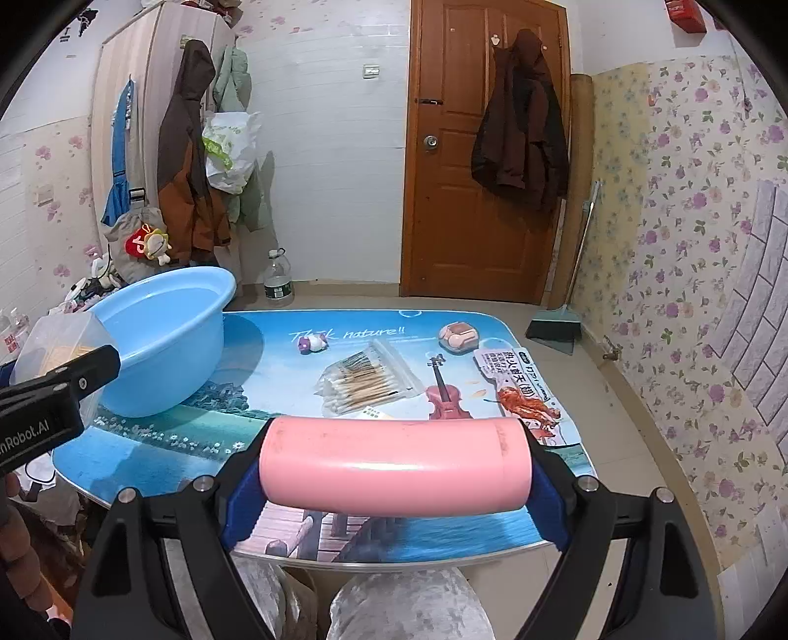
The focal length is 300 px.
<question>Reading the photo right to left like a line of Arabic text, do you come to the basin seen at column 163, row 339 after or before the photo's centre?</question>
<answer>After.</answer>
<question>If this photo were flipped top to bottom, would the snack packet seen at column 521, row 388 appear to the left or right of the small purple toy seen at column 312, row 343?</question>
<answer>Right.</answer>
<question>From the camera's view, which side of the small purple toy seen at column 312, row 343 should I push, right or left, to slide it toward the snack packet seen at column 521, row 388?</question>
<answer>Left.</answer>
